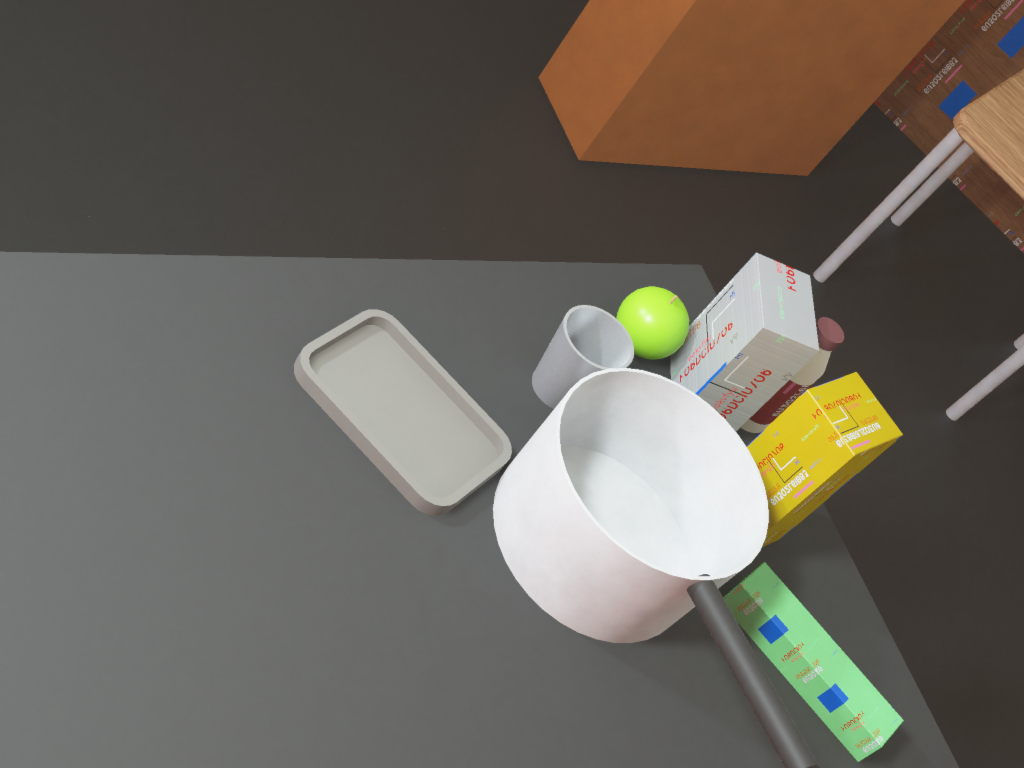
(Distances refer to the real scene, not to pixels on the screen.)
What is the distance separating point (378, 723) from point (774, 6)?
6.307ft

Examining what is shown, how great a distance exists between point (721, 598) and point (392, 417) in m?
0.312

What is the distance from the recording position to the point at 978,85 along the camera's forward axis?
337.6 centimetres

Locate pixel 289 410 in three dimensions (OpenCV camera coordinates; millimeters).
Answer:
(-180, 21, 1196)

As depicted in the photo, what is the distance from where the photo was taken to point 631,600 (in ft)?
3.803

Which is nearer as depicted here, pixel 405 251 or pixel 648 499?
pixel 648 499

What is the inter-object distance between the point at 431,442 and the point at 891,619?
4.902 feet

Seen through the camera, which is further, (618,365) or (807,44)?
(807,44)

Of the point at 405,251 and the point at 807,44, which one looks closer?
the point at 405,251

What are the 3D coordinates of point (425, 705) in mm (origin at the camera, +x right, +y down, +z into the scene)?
(-64, 238, 1095)

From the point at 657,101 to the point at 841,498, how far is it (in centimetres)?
81.0

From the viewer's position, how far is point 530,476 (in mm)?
1183

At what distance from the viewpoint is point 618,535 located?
1.281 meters

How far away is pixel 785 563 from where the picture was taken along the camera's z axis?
1.366 m

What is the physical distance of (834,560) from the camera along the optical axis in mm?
1400

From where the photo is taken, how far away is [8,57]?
2304mm

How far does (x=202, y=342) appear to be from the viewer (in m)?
1.194

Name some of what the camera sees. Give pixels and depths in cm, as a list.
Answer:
- box (749, 340): 131.8 cm
- cup (591, 341): 134.6 cm
